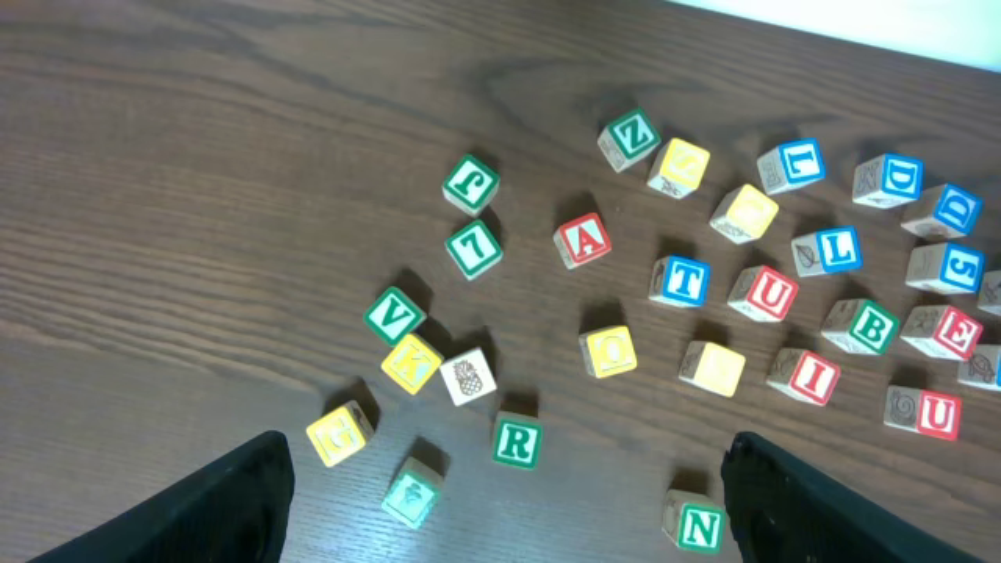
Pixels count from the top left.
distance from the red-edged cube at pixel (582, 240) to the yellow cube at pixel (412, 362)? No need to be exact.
14cm

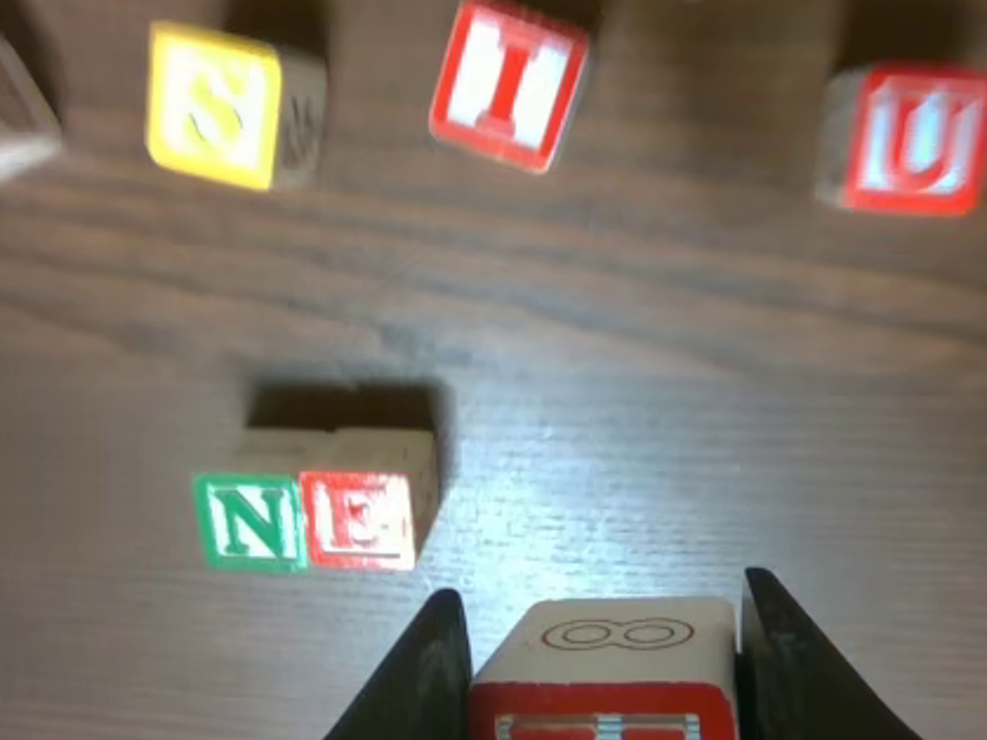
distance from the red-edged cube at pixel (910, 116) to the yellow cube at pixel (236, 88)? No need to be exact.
15cm

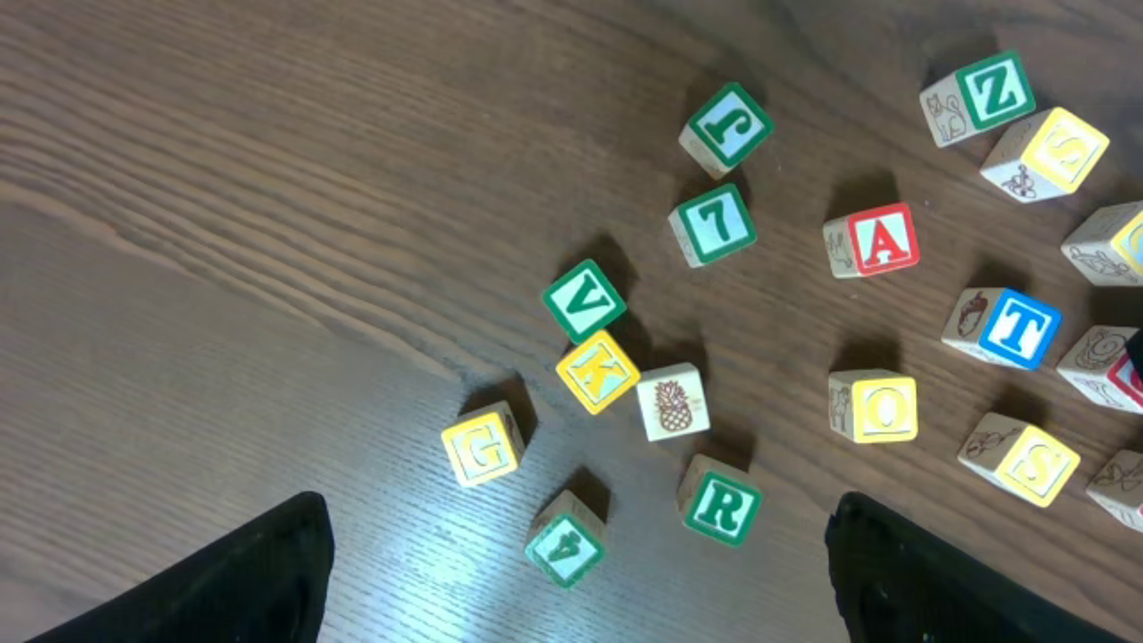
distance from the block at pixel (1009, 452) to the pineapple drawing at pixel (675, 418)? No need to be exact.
16cm

